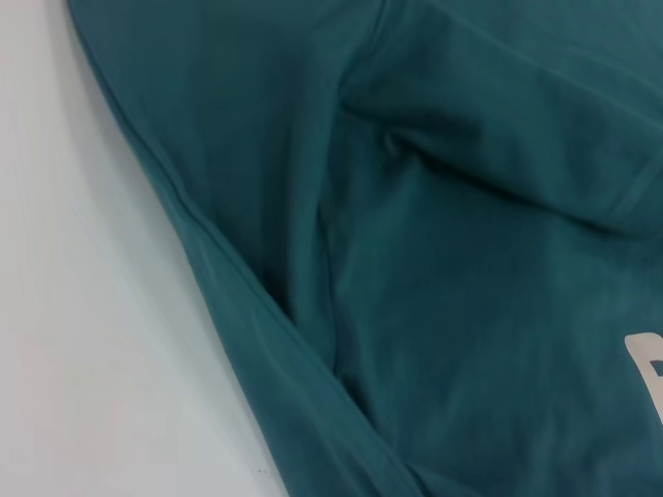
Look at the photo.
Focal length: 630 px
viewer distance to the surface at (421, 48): 10.6 inches
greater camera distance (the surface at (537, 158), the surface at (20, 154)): The surface at (537, 158)
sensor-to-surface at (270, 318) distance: 8.7 inches
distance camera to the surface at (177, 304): 8.5 inches
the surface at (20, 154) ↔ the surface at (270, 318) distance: 4.1 inches
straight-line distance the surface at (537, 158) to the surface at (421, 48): 2.9 inches
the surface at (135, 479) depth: 7.4 inches
